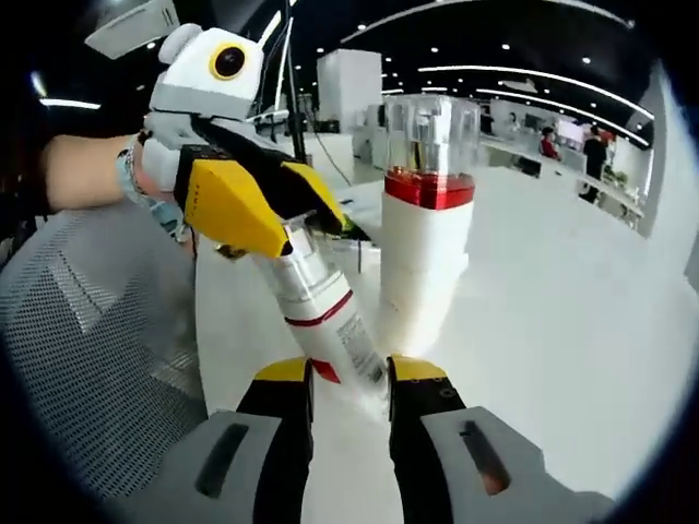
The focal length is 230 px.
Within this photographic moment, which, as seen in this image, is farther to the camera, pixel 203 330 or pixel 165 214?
pixel 165 214

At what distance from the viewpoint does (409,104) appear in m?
0.080

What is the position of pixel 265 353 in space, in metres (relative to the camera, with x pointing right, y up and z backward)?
(-0.069, -0.077, -0.165)

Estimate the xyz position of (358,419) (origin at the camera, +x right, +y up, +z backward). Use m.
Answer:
(0.004, -0.103, -0.120)

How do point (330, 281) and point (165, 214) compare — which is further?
point (165, 214)

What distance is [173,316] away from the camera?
0.192 m

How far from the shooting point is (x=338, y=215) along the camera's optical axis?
102 mm

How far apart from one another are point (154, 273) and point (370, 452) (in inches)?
11.21

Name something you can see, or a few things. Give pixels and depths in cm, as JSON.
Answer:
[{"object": "white table", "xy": [524, 329], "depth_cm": 16.1}, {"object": "tall bottle", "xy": [426, 240], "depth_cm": 9.5}, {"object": "small white bottle", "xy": [323, 316], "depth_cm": 9.1}]

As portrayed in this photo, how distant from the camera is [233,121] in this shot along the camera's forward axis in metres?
0.131

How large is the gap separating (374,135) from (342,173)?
1.889 metres

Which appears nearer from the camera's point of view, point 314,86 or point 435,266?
point 435,266

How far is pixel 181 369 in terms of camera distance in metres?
0.146

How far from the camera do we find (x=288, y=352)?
0.547ft

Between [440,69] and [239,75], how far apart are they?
19.620 feet

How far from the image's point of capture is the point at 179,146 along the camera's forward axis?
0.234 feet

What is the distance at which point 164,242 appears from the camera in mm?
236

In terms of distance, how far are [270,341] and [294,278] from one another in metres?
0.120
